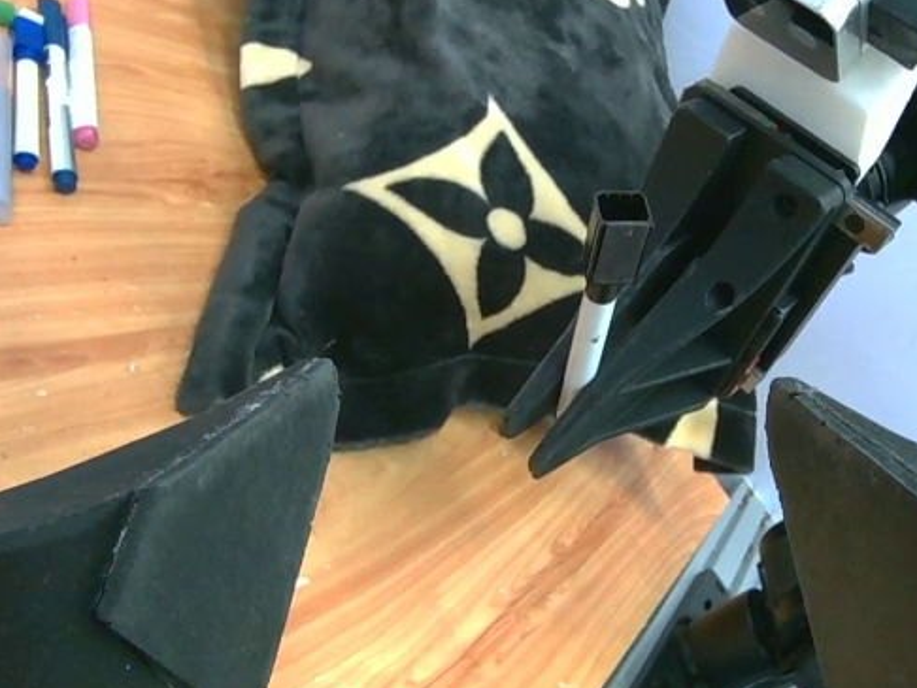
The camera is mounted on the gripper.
### What lateral offset separates the pale pink cap at pixel <78, 6> from the gripper's fingertips?
left: 28.0 centimetres

### Please estimate how far the pale pink cap at pixel <78, 6> lies ahead of the gripper tips along its pointing axis.
31.1 centimetres

